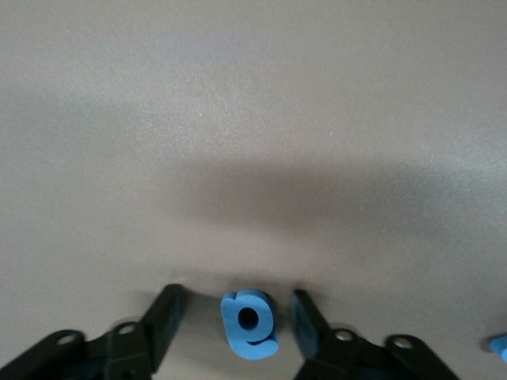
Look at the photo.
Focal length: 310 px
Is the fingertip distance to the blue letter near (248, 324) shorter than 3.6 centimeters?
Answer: yes
